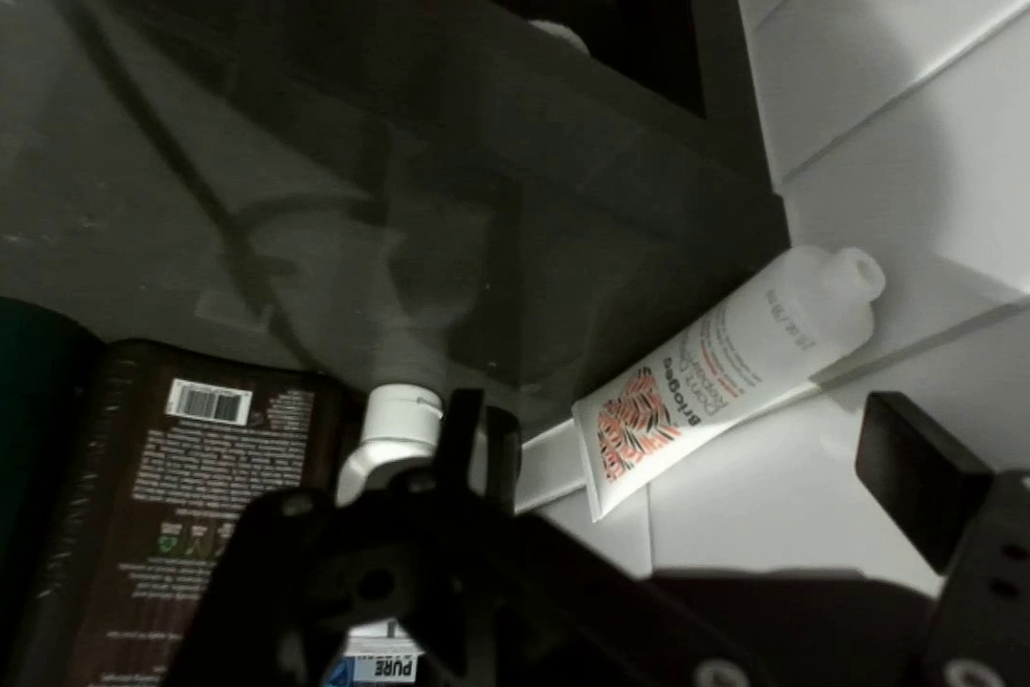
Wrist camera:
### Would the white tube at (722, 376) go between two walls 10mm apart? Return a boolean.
false

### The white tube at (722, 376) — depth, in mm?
Roughly 187mm from the viewpoint.

